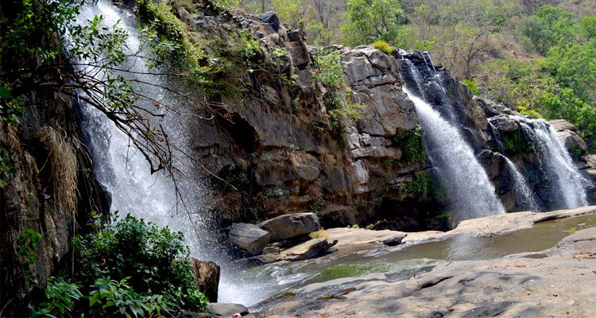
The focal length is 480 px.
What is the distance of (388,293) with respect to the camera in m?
6.55

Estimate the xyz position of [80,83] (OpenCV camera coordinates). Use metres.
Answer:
(-2.12, -0.73, 4.68)

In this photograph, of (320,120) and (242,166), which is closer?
(242,166)

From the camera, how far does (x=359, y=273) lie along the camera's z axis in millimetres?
10180

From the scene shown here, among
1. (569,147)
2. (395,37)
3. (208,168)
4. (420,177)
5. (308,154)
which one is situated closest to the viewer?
(208,168)

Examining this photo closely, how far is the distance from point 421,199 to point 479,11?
1282 inches

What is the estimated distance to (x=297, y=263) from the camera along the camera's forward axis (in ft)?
41.8

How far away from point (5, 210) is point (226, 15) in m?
14.1

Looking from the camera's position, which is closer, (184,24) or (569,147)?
(184,24)

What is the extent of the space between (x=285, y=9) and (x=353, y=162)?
13.0 m

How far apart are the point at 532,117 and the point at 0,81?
111 ft

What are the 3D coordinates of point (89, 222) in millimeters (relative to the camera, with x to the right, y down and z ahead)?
(-2964, 898, 6824)

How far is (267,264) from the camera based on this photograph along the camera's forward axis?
41.8 feet

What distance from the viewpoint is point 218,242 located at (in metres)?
13.7

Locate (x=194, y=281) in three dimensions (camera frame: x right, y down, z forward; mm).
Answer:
(-1531, 1813, 7090)

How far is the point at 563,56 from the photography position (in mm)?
42125

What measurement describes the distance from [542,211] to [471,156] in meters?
6.28

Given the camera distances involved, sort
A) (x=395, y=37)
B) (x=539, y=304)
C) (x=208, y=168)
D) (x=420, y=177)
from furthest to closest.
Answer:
(x=395, y=37)
(x=420, y=177)
(x=208, y=168)
(x=539, y=304)

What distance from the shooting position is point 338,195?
18.7m

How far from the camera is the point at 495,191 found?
24422 millimetres

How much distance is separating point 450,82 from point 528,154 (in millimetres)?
6132

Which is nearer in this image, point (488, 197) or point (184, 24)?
point (184, 24)

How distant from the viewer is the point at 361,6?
111 ft
